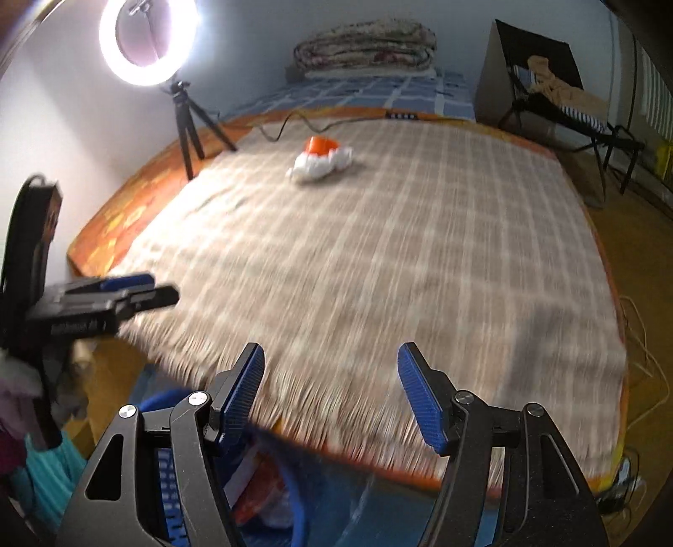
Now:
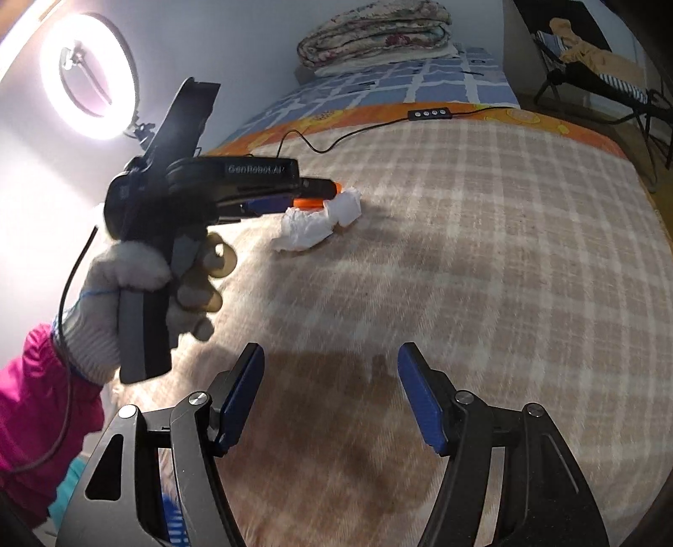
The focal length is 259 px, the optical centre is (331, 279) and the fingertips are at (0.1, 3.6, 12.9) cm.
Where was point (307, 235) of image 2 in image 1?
[315, 170]
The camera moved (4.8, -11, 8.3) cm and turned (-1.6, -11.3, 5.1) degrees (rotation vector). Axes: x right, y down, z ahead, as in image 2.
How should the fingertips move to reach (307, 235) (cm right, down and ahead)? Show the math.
In image 1: (315, 170)
Lens distortion: too large to triangulate
Depth by eye: about 21.6 cm
Right of the camera = (x - centre x) * depth / focal length = (307 - 331) * 21.6 / 259 = -2.0 cm
Down from the camera = (y - centre y) * depth / focal length = (235 - 279) * 21.6 / 259 = -3.7 cm
Offset = (right, down, depth) - fingertips = (-2.0, -3.7, 21.6) - (0.1, 3.6, 12.9) = (-2.1, -7.3, 8.7) cm
Would the fingertips close on that exact spot? no
